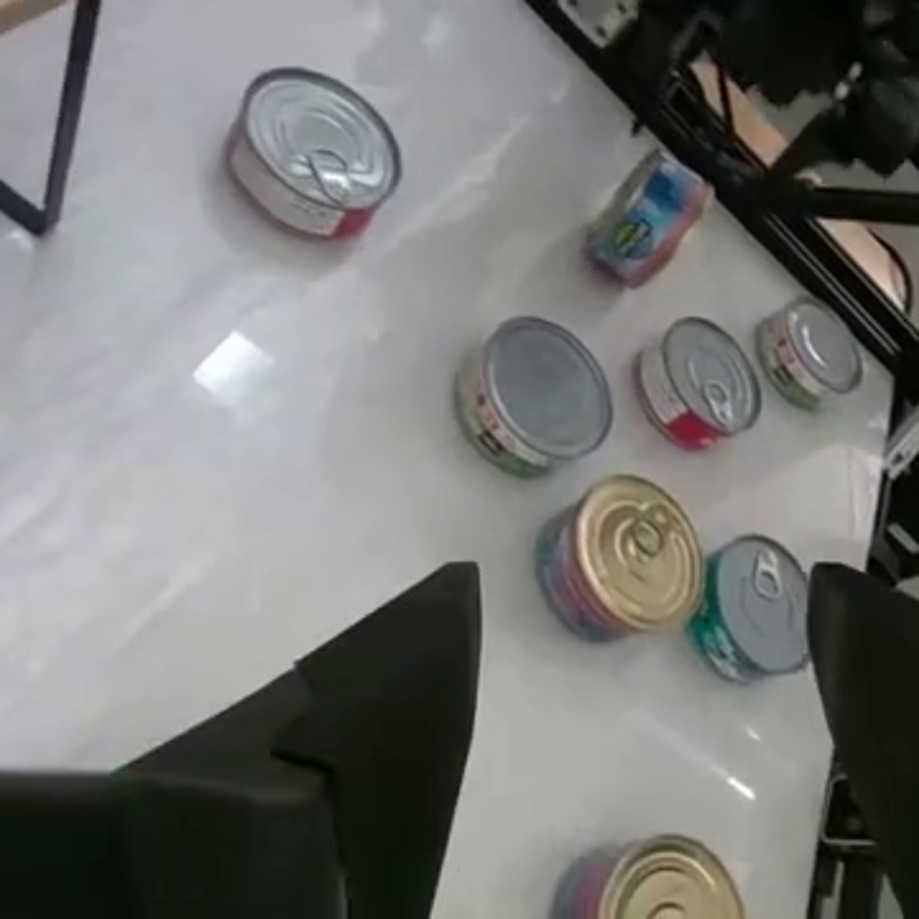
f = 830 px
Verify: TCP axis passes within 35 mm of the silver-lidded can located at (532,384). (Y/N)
N
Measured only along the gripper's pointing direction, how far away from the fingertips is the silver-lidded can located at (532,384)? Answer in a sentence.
Looking down the gripper's axis, the fingertips are behind the silver-lidded can located at (532,384) by 34.6 cm.
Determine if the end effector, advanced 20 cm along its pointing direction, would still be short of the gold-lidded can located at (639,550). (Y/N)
Y
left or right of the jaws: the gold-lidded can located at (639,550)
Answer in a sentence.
To center on the gold-lidded can located at (639,550), the arm must translate right.
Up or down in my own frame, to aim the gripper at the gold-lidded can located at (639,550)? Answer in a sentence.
For pointing at the gold-lidded can located at (639,550), the required vertical shift in the tool frame is down.
